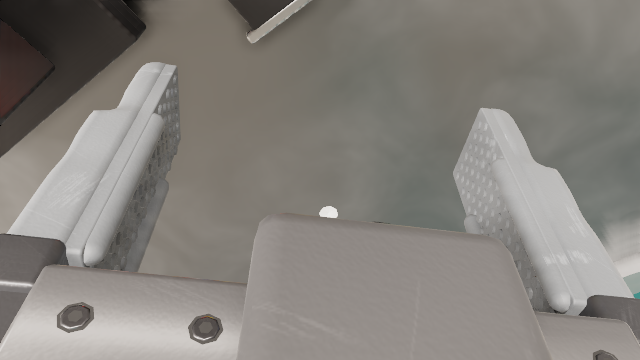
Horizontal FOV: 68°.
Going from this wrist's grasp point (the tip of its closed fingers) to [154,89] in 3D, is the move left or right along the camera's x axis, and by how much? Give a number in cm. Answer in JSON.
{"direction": "left", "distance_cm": 4.8}

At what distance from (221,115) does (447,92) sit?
132mm

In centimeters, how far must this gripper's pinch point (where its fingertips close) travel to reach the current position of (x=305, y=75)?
11.6

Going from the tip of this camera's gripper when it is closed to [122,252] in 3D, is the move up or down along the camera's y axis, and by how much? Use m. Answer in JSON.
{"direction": "down", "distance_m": 0.035}

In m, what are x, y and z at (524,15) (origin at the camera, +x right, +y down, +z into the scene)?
(0.104, -0.084, 0.243)

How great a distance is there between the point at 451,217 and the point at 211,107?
7.01 inches

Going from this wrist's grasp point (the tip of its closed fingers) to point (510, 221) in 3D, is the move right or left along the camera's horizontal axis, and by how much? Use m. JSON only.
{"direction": "right", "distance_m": 0.048}

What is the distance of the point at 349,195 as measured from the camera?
321 mm

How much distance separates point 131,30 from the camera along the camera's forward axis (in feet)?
0.72

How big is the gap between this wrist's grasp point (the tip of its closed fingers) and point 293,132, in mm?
134

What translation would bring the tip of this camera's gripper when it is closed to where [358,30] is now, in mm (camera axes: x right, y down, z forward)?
(18, -59, 92)

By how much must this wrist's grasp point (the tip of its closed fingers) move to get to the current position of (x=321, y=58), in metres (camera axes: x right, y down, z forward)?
(-0.001, -0.047, 0.102)

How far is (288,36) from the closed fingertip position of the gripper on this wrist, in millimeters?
112

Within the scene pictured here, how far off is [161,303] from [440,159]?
0.25 m

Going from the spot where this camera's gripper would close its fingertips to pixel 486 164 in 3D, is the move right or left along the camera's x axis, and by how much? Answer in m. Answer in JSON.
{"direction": "right", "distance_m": 0.047}

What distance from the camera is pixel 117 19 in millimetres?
215

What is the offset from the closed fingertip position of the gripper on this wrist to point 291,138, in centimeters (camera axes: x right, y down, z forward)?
(-2.0, -0.7, 13.5)

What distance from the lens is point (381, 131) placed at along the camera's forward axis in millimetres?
288

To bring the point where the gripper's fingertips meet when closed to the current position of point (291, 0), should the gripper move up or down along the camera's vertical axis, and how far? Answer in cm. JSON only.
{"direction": "up", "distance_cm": 6.1}

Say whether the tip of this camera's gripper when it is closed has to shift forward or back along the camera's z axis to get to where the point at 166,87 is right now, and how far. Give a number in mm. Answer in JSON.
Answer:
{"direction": "back", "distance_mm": 23}
